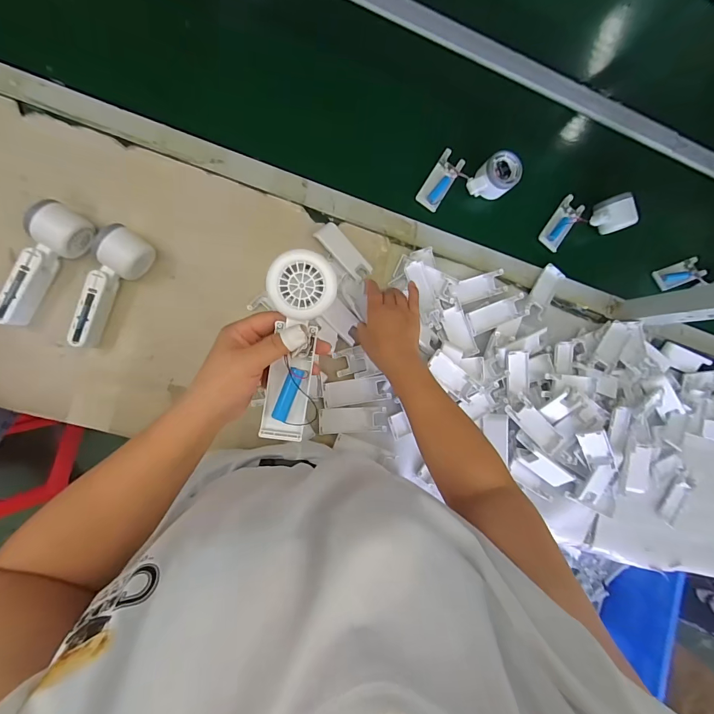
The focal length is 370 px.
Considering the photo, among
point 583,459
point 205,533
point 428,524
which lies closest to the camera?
point 205,533

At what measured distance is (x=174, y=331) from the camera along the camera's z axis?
0.537 m

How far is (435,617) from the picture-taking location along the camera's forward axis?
0.213 metres

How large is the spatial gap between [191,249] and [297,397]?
343 millimetres

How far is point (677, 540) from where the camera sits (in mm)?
659

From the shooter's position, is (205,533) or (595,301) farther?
(595,301)

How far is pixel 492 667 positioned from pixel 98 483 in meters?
0.293

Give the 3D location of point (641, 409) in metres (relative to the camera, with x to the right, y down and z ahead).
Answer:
(0.457, 0.085, 0.589)

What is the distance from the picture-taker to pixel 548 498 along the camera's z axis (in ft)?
2.029

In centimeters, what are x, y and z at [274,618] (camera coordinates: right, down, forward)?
(-4.4, 14.0, 19.6)

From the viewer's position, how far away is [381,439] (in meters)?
0.581

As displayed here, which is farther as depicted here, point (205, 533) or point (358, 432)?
point (358, 432)

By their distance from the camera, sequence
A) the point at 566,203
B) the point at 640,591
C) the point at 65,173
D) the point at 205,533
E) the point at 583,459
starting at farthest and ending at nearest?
the point at 640,591 → the point at 566,203 → the point at 583,459 → the point at 65,173 → the point at 205,533

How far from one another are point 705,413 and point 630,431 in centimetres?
19.2

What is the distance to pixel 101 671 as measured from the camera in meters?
0.167

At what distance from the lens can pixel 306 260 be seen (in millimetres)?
292

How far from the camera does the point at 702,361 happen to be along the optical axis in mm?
672

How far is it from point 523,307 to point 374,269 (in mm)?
253

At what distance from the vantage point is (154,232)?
0.528 m

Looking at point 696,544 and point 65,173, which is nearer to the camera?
point 65,173

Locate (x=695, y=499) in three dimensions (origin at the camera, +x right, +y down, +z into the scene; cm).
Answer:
(61.3, 25.8, 66.4)

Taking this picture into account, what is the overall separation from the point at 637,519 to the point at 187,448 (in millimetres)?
788

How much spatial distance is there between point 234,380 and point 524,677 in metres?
0.262
